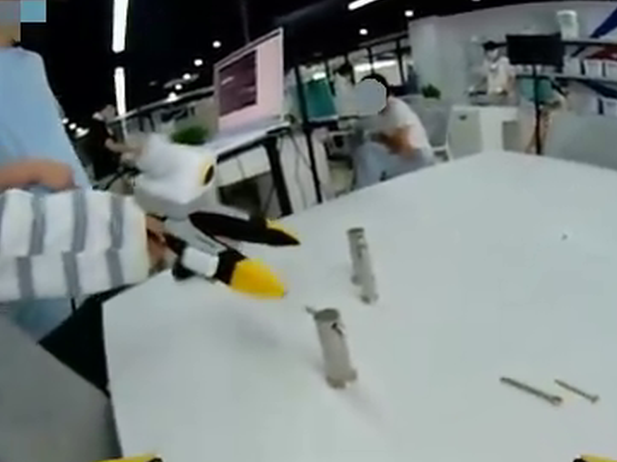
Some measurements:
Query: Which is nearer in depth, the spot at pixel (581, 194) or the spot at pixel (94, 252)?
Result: spot at pixel (94, 252)
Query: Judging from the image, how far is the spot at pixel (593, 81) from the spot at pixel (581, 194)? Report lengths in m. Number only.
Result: 4.747
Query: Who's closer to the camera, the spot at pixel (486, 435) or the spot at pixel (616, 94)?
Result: spot at pixel (486, 435)
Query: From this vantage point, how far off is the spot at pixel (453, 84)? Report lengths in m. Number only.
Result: 4.925
